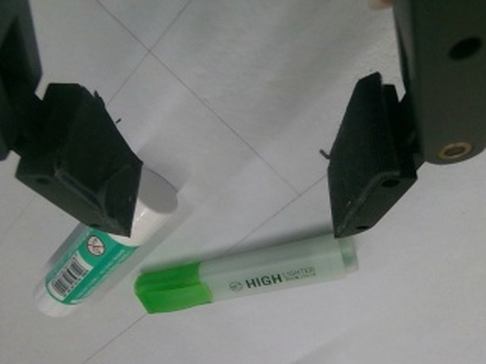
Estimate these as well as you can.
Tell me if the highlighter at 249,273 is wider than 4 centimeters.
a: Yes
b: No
b
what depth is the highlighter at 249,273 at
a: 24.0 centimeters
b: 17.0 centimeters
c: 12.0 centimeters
b
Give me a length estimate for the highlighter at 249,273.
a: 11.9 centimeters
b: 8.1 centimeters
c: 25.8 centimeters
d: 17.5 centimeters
a
